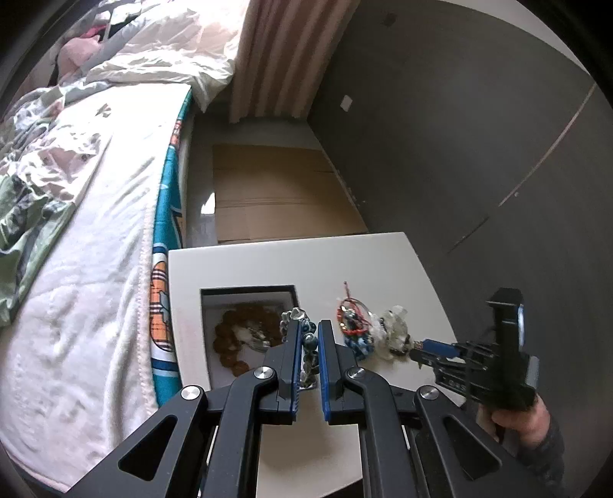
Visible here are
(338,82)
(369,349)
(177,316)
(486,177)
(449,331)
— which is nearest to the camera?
(177,316)

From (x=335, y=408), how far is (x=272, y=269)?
0.908 feet

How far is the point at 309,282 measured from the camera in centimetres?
33.9

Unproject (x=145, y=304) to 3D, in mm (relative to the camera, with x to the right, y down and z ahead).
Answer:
(-202, 47, 240)

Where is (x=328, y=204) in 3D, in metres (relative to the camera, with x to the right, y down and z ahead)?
(0.103, -0.303, 1.127)

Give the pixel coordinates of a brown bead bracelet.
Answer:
[234,337]

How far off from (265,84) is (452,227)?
4.287 ft

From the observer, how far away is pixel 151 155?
1.206 ft

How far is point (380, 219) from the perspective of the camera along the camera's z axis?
1032 mm

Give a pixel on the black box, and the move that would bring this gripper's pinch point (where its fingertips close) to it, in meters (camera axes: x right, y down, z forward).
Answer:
[245, 295], offset (-0.068, -0.003, 0.120)

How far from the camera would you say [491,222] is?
21.89 inches

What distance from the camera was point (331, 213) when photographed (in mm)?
1096

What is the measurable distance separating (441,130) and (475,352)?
78.8 cm

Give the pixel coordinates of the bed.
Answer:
(96, 238)

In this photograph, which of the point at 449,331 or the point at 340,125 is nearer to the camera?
the point at 449,331

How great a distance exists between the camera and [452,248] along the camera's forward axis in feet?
2.314

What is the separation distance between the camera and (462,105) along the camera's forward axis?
1.777 ft

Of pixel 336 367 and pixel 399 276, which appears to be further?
pixel 399 276

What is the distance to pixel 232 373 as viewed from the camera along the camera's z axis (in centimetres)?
23.0

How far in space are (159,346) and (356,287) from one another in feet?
0.957
